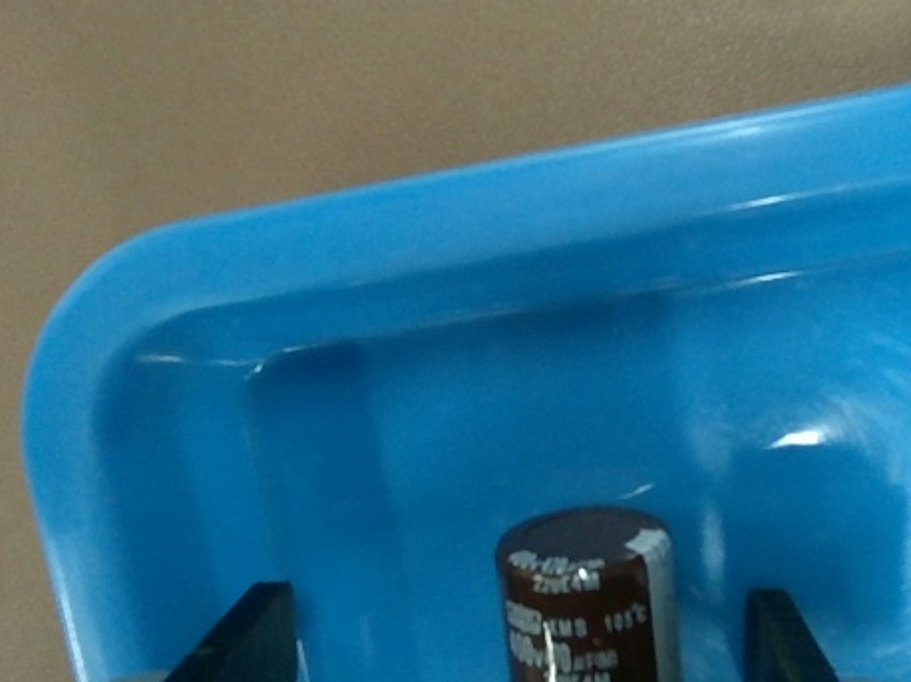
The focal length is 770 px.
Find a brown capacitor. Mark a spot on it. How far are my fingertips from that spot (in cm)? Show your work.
Where the fingertips would meet: at (520, 627), depth ≈ 16.4 cm
Brown capacitor: at (591, 655), depth ≈ 11.7 cm
Ahead = object depth − fingertip depth = 11.7 − 16.4 = -4.7 cm
Right of the fingertips ≈ 1.4 cm
Down from the fingertips ≈ -1.4 cm
Distance = √(ahead² + right² + down²) = √((-4.7)² + 1.4² + (-1.4)²) = 5.1 cm
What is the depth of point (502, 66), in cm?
14.0
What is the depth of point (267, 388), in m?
0.15
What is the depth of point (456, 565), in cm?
14.9
